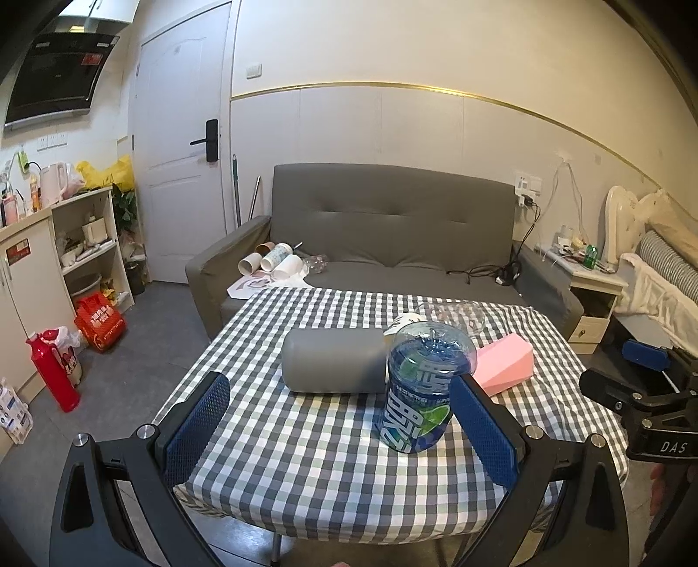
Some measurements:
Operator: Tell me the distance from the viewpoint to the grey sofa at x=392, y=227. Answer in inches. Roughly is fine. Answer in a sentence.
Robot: The range from the camera to the grey sofa at x=392, y=227 is 45 inches.
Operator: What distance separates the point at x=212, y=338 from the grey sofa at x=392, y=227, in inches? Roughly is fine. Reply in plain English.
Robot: Straight-line distance, the point at x=212, y=338 to the grey sofa at x=392, y=227: 35 inches.
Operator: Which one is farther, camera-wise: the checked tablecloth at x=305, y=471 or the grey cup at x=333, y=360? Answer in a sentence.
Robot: Checking the checked tablecloth at x=305, y=471 against the grey cup at x=333, y=360, the farther from the camera turns out to be the grey cup.
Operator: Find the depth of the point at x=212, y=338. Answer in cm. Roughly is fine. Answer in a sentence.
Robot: Looking through the camera, the point at x=212, y=338 is about 98 centimeters away.
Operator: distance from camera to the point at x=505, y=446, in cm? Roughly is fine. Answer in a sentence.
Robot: Relative to the camera, the point at x=505, y=446 sits at a depth of 6 centimeters.
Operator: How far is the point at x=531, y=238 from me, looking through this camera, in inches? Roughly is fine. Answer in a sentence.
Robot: The point at x=531, y=238 sits 45 inches from the camera.
